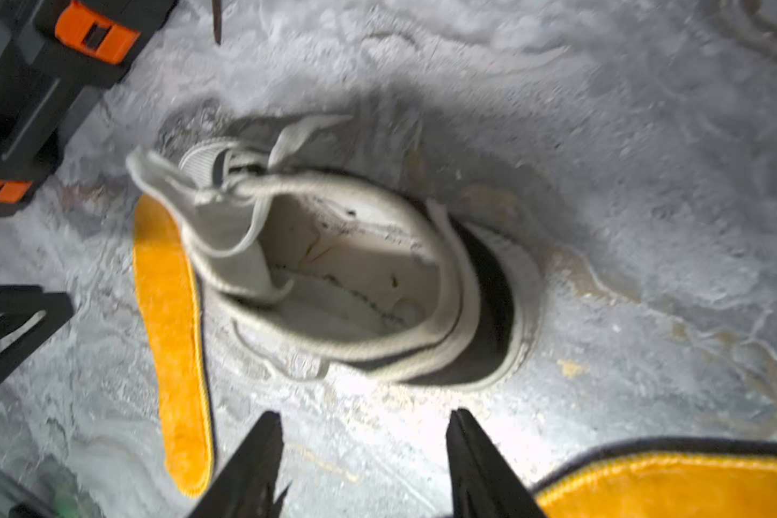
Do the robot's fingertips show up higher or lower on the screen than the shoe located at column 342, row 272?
lower

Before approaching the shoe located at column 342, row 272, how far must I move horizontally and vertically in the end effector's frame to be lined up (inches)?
0.7 in to the left; 1.3 in down

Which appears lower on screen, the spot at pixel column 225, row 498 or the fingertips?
the spot at pixel column 225, row 498

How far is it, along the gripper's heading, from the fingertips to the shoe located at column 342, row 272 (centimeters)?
about 11.9 cm

